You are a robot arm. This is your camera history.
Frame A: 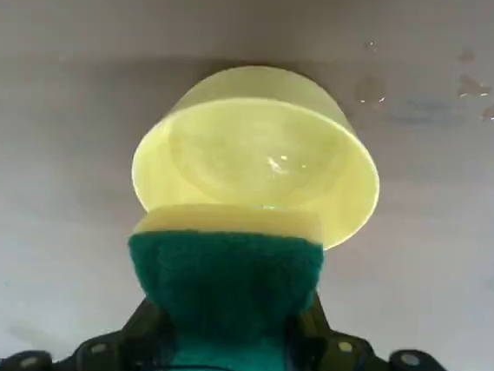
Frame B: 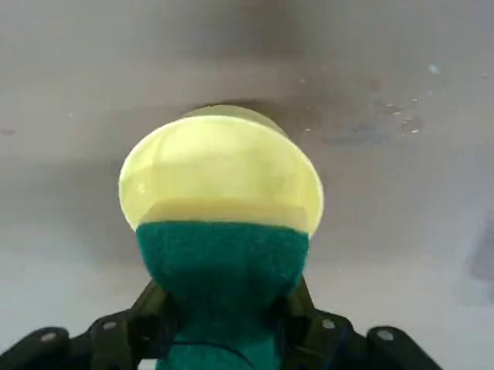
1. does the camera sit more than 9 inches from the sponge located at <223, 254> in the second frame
no
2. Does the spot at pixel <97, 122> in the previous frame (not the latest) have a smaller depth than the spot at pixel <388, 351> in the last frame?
no
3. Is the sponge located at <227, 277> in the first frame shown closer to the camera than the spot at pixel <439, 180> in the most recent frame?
yes
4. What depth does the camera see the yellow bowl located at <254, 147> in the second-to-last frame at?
7.5 inches
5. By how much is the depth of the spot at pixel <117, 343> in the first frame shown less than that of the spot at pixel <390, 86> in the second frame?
3.0 inches
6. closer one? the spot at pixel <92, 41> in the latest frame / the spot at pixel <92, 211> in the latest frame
the spot at pixel <92, 41> in the latest frame
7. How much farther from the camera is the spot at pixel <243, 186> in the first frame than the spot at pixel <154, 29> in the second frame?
2.0 inches
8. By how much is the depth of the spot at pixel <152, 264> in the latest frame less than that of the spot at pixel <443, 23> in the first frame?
0.9 inches
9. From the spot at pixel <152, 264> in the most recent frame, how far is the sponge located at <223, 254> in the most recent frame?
1.1 inches
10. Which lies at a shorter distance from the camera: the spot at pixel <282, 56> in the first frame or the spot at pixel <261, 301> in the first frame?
the spot at pixel <261, 301> in the first frame
